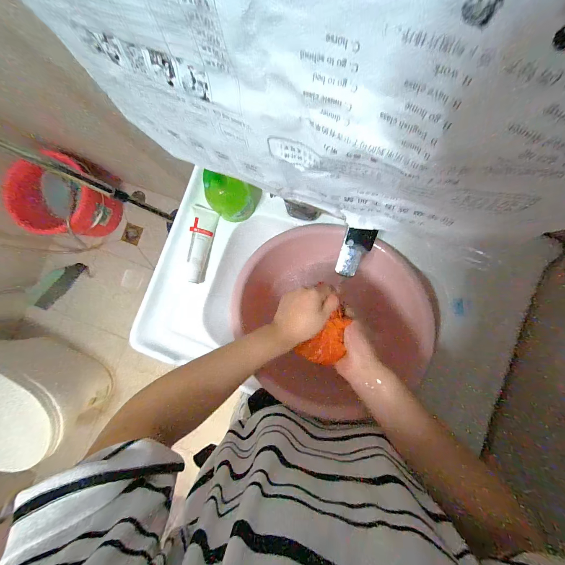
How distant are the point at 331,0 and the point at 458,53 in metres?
0.052

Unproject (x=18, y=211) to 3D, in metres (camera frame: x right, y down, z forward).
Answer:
(-1.170, -0.313, 1.147)

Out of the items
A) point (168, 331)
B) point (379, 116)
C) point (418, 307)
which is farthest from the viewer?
point (168, 331)

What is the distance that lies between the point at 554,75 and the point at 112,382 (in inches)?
71.70

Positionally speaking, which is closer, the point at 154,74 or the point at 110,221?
the point at 154,74

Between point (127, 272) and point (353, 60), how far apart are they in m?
2.022

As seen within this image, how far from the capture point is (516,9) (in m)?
0.077

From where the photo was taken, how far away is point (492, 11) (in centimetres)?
8.0

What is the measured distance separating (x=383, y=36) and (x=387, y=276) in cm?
46.9

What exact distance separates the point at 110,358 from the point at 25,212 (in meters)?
0.829

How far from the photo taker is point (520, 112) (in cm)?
9.1

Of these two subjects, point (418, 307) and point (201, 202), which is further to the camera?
point (201, 202)

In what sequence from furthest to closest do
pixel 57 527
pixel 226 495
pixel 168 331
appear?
pixel 168 331 → pixel 226 495 → pixel 57 527

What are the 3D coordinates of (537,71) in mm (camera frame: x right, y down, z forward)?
(82, -68, 83)

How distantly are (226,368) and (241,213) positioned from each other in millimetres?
326

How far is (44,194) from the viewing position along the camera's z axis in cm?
120.9

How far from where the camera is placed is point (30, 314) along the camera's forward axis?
1.438m

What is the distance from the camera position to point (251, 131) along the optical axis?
7.02 inches

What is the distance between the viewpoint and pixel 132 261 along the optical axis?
5.880ft

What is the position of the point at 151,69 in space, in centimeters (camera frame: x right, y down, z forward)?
(-9.2, -15.0, 18.3)

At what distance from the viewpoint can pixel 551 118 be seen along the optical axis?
0.088 meters

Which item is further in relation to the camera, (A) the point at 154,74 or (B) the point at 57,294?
(B) the point at 57,294

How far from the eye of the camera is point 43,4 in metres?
0.183
